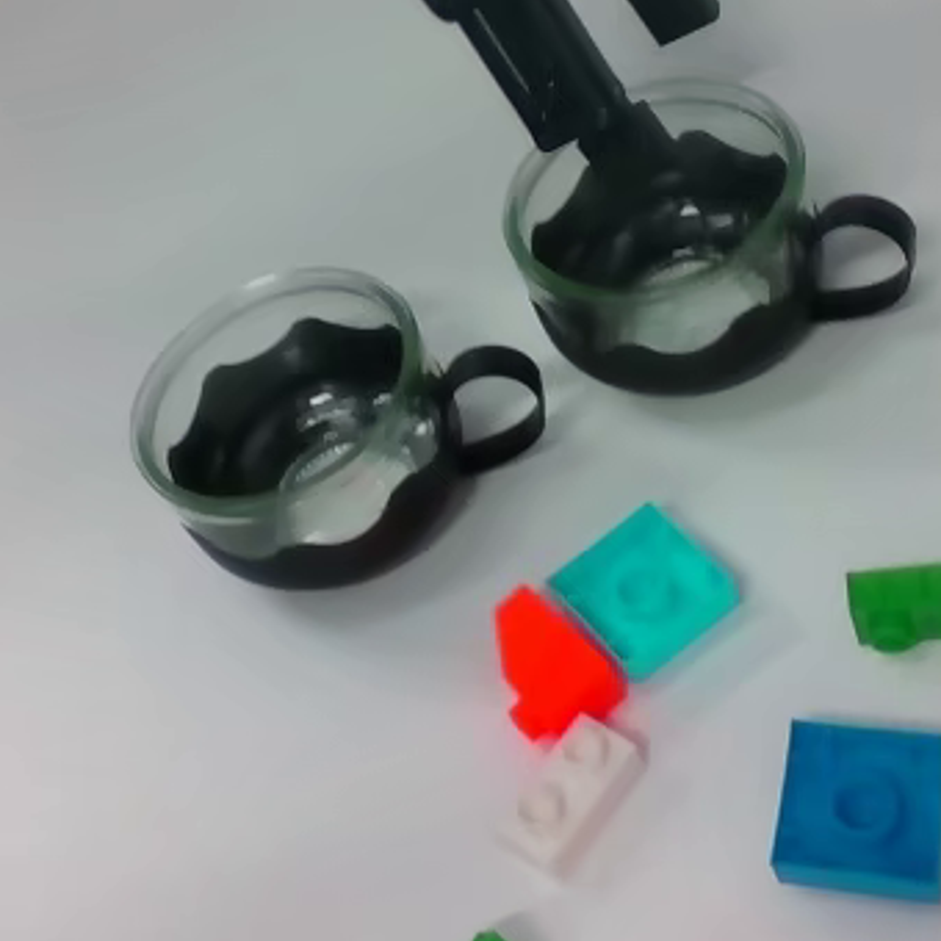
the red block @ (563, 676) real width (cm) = 2
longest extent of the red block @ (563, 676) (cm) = 3
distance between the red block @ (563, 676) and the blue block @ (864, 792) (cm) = 7
